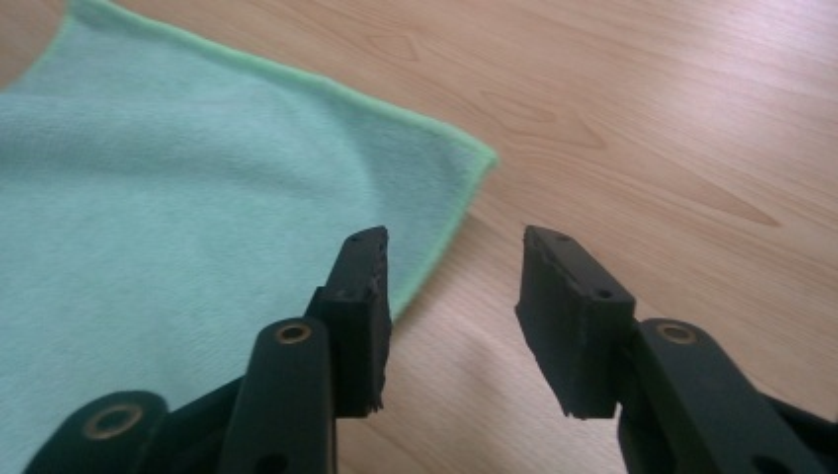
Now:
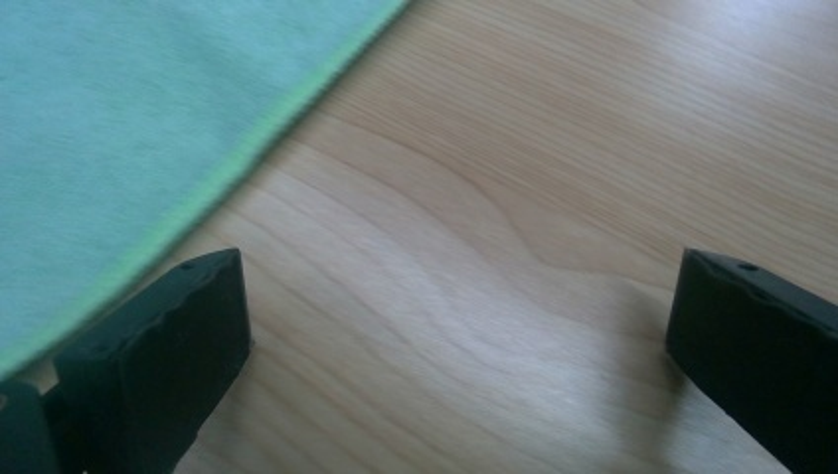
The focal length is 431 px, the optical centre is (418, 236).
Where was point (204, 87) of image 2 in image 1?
[215, 358]
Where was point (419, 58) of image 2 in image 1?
[406, 334]
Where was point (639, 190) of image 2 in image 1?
out of view
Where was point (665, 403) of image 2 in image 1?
out of view
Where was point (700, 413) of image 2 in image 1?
out of view
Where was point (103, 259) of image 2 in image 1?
out of view
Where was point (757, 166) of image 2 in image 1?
out of view
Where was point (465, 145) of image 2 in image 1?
[440, 441]
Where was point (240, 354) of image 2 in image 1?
on the gripper
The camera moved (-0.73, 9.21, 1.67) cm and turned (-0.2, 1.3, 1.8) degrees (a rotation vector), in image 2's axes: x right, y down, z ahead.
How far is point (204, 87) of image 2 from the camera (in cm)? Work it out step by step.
In image 1: (215, 358)
Lens distortion: small
Corrected for the turn = (215, 358) rotated by (0.2, -1.3, -1.8) degrees = (207, 364)
Shift in y = 364 − 87 = 277 px
Pixels from centre = 364 − 236 = 128 px
Depth = (focal length × move down − pixels from centre × move ahead) ÷ shift = (431 × 9.21 − 128 × 1.67) ÷ 277 = (3969.51 − 213.76) ÷ 277 = 3755.75 ÷ 277 = 13.6 cm
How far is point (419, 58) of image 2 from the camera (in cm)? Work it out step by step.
In image 1: (406, 334)
Lens distortion: small
Corrected for the turn = (406, 334) rotated by (0.2, -1.3, -1.8) degrees = (399, 333)
Shift in y = 333 − 58 = 275 px
Pixels from centre = 333 − 236 = 97 px
Depth = (focal length × move down − pixels from centre × move ahead) ÷ shift = (431 × 9.21 − 97 × 1.67) ÷ 275 = (3969.51 − 161.99) ÷ 275 = 3807.52 ÷ 275 = 13.8 cm
